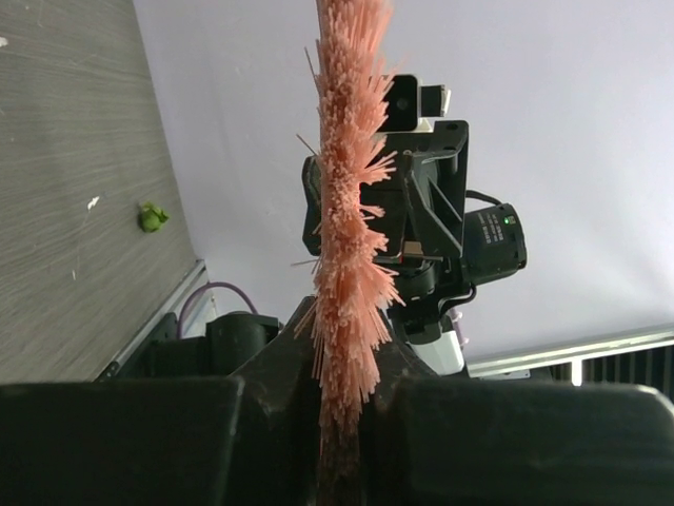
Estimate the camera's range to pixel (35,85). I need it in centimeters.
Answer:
39.6cm
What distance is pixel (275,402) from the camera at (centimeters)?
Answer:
6.6cm
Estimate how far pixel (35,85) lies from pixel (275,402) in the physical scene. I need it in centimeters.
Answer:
44.8cm
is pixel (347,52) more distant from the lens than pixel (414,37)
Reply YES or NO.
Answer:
NO
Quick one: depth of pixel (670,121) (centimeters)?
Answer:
79.3cm
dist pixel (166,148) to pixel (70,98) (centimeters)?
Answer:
26.6cm
